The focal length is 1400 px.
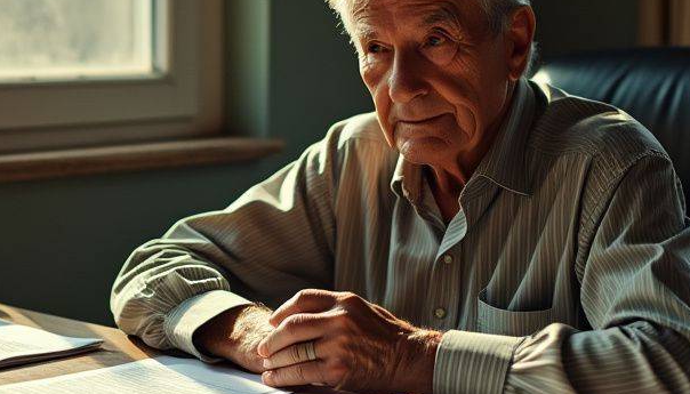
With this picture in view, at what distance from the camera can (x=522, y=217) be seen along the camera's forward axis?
1.80 m

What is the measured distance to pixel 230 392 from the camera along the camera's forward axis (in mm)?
1526

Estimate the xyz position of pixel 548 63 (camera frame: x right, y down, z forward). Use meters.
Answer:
(0.33, -0.21, 2.25)

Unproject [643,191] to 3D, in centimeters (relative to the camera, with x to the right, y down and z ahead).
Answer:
(36, -1, 169)

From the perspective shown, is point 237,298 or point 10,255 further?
point 10,255

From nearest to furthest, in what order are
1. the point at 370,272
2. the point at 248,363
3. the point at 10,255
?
1. the point at 248,363
2. the point at 370,272
3. the point at 10,255

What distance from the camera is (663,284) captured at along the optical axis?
1550mm

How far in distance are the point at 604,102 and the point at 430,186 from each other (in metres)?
0.33

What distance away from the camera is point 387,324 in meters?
1.54

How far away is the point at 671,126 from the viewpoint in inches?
79.8

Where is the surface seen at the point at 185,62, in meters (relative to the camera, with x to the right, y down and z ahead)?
(-0.33, -0.28, 2.93)

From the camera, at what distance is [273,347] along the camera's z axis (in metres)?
1.55

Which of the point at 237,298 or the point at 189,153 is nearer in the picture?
the point at 237,298

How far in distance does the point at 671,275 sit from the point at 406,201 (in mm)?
468

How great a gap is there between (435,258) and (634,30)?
6.20ft

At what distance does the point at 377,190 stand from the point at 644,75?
456 millimetres

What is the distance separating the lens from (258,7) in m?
2.98

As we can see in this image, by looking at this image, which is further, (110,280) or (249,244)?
(110,280)

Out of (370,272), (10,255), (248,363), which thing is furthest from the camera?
(10,255)

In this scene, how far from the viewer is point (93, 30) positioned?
2.79 meters

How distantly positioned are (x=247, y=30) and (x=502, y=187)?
4.32 ft

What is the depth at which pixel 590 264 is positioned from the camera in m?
1.69

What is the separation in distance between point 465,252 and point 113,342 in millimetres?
474
